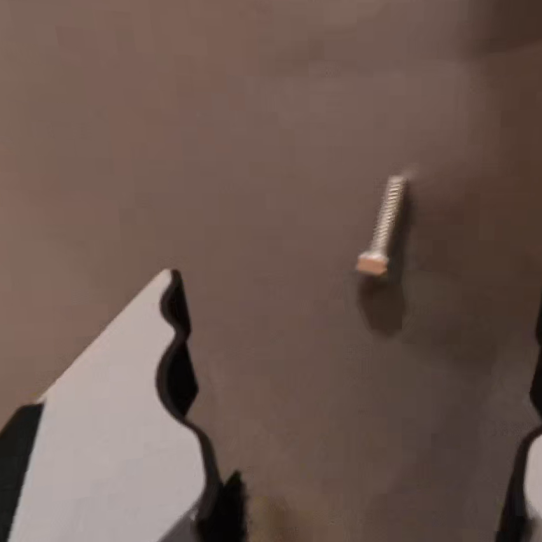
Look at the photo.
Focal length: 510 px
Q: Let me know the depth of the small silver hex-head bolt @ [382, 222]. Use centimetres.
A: Maybe 18.6 cm.
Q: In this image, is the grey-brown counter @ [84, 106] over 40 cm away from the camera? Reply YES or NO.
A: NO
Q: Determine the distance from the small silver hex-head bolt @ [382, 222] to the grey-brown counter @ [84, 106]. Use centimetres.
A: Roughly 14.1 cm in a straight line.
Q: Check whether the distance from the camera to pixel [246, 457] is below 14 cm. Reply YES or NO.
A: YES
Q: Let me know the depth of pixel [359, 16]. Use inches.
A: Roughly 7.8 in from the viewpoint.
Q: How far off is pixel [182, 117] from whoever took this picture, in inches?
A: Depth: 9.0 in.
